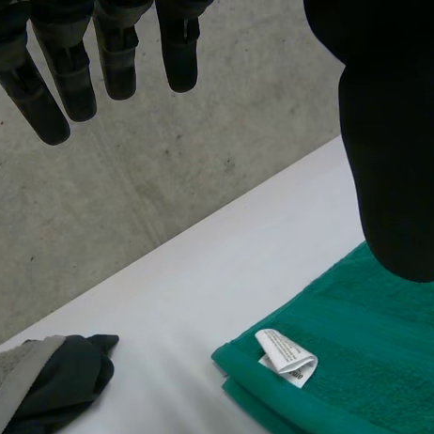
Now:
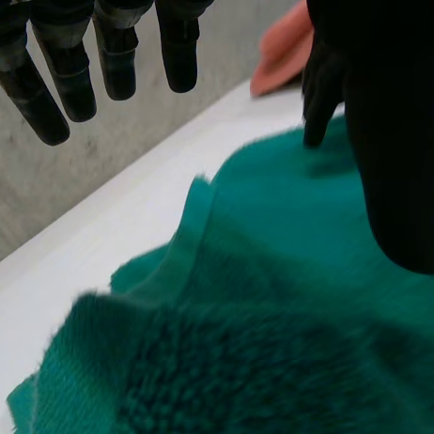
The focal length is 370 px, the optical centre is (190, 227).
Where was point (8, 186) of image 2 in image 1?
[159, 191]
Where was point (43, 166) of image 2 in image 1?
[188, 177]
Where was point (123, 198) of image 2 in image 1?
[267, 212]
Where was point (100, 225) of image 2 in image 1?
[250, 233]
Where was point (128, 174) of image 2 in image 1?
[261, 191]
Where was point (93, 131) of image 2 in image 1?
[233, 149]
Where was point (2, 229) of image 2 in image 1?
[149, 228]
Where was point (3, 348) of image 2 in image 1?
[184, 321]
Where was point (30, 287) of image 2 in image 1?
[193, 278]
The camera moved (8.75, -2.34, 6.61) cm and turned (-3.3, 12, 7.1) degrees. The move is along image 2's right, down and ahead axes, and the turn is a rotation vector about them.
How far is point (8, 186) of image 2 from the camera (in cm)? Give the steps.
Same point in image 1: (159, 191)
Lens distortion: small
With the camera's turn undone = (159, 191) rotated by (3.3, -12, -7.1) degrees = (72, 177)
Parallax in x = 72 - 8 = 64 px
Pixels from centre = 72 - 190 = -118 px
Depth = (focal length * move right - pixels from centre * move ahead) / parallax = (370 * 8.75 - (-118) * 6.61) / 64 = (3237.5 - (-779.98)) / 64 = 4017.48 / 64 = 62.8 cm
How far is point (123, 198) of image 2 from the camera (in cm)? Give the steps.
Same point in image 1: (267, 212)
Lens distortion: small
With the camera's turn undone = (267, 212) rotated by (3.3, -12, -7.1) degrees = (185, 187)
Parallax in x = 185 - 123 = 62 px
Pixels from centre = 185 - 190 = -5 px
Depth = (focal length * move right - pixels from centre * move ahead) / parallax = (370 * 8.75 - (-5) * 6.61) / 62 = (3237.5 - (-33.05)) / 62 = 3270.55 / 62 = 52.8 cm
